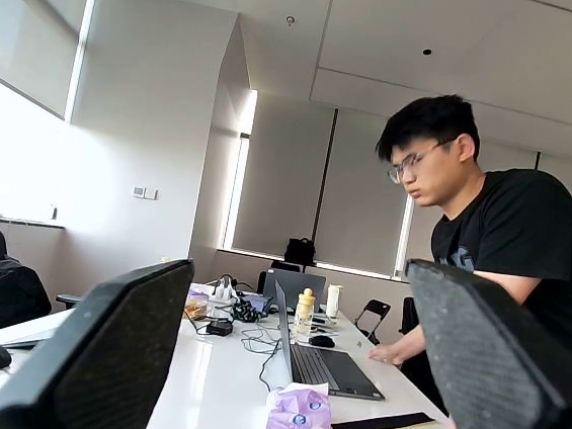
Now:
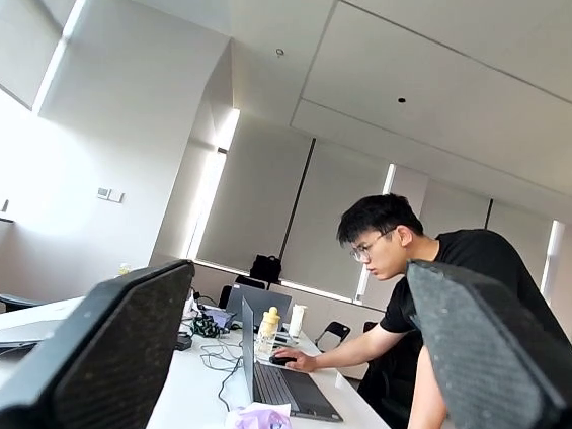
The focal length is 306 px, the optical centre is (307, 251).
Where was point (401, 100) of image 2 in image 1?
[426, 52]
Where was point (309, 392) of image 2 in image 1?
[349, 371]
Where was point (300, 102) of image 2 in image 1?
[317, 74]
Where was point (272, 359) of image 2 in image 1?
[311, 340]
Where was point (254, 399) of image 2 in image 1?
[293, 379]
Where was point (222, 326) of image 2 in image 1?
[260, 310]
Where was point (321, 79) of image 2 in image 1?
[337, 45]
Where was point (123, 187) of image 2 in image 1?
[155, 184]
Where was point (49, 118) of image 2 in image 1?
[79, 126]
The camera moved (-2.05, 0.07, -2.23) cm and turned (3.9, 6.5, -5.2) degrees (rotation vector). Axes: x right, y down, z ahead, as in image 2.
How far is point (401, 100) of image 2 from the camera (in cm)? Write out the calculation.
In image 1: (426, 52)
Lens distortion: small
With the camera's turn undone = (426, 52) rotated by (-3.9, -6.5, 5.2) degrees = (399, 96)
Disparity in y = 96 − 100 = -4 px, too small to triangulate
Estimated depth ≈ 234.9 cm
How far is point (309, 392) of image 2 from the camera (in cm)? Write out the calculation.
In image 1: (349, 371)
Lens distortion: small
With the camera's turn undone = (349, 371) rotated by (-3.9, -6.5, 5.2) degrees = (303, 397)
Disparity in x = 303 − 309 = -6 px, too small to triangulate
Estimated depth ≈ 90.2 cm
